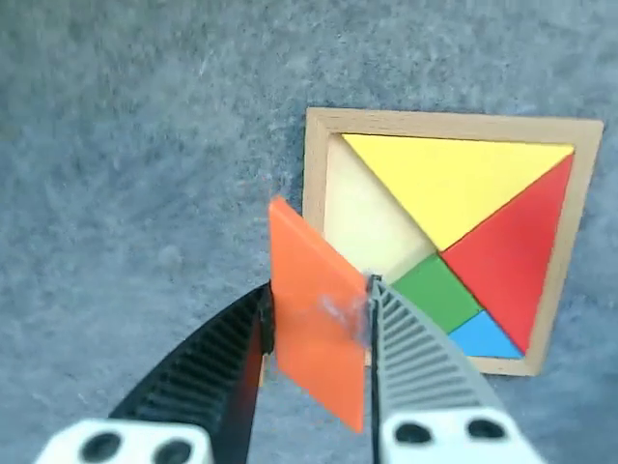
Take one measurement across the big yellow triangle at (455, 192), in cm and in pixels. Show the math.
Actual size ≈ 4.4 cm
Endpoints: (453, 242), (458, 140)
Apparent size = √((458 − 453)² + (242 − 140)²) = 102 px
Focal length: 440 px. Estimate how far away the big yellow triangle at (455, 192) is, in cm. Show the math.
Distance = focal length × actual size / apparent size = 440 × 4.4 / 102 = 19.0 cm
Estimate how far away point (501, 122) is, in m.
0.179
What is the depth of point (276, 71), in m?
0.184
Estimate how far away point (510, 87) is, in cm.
18.4
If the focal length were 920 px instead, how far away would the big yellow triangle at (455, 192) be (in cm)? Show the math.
Distance = focal length × actual size / apparent size = 920 × 4.4 / 102 = 39.7 cm
